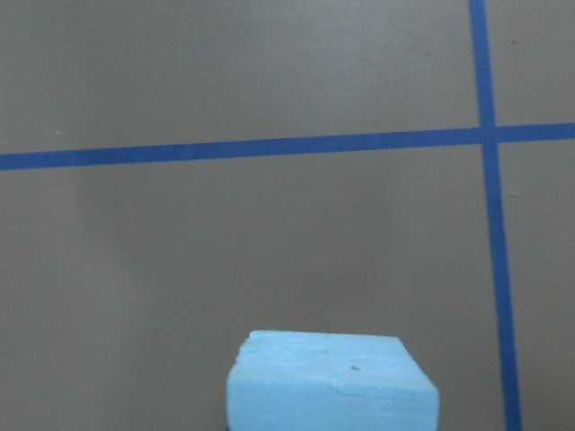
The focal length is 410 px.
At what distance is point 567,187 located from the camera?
25.3cm

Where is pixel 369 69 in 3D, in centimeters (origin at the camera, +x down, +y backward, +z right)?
(-8.9, -25.6, 5.1)

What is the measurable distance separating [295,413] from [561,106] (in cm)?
24.9

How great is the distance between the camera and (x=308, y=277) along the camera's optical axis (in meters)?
0.253

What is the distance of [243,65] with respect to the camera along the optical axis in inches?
10.11

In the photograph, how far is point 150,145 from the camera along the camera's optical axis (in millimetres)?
256

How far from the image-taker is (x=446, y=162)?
0.254 meters

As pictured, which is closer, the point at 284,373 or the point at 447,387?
the point at 284,373

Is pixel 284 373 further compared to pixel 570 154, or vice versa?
pixel 570 154

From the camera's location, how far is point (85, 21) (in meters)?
0.258

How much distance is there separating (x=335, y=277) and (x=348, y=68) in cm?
12.9

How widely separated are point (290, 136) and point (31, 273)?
0.181 m

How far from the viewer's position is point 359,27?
257mm

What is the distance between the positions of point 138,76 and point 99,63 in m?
0.026

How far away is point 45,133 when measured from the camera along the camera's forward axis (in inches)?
10.10

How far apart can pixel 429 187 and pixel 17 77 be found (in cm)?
26.4

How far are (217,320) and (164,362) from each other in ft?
0.136

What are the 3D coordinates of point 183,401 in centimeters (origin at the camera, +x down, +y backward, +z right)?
(11.5, -25.3, -6.3)

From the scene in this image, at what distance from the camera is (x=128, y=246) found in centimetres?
25.5

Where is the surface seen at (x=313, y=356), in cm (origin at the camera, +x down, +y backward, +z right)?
(4.5, -13.1, 0.8)

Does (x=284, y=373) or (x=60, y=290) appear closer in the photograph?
(x=284, y=373)
